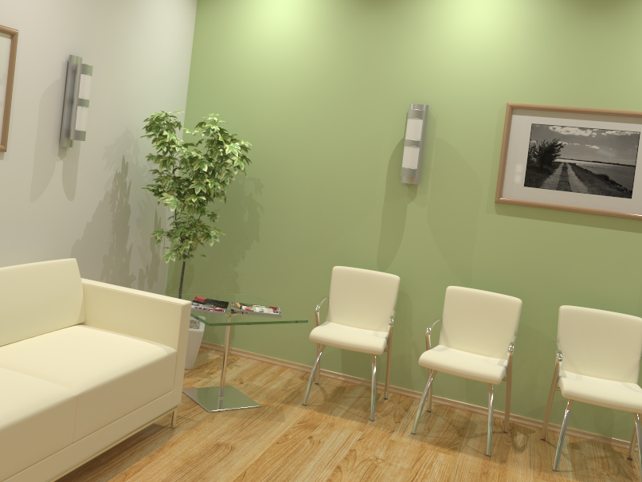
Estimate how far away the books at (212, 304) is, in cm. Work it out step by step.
Edge pixels: (191, 301), (228, 309)
Actual size ~ 24.4 cm
Apparent size = sqrt((228 - 191)**2 + (309 - 301)**2) = 38 px
Focal length ~ 710 px
Distance = focal length * actual size / apparent size = 710 * 24.4 / 38 = 455.9 cm
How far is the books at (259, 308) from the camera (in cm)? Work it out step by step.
Edge pixels: (230, 306), (280, 311)
Actual size ~ 33.1 cm
Apparent size = sqrt((280 - 230)**2 + (311 - 306)**2) = 50 px
Distance = focal length * actual size / apparent size = 710 * 33.1 / 50 = 470.0 cm
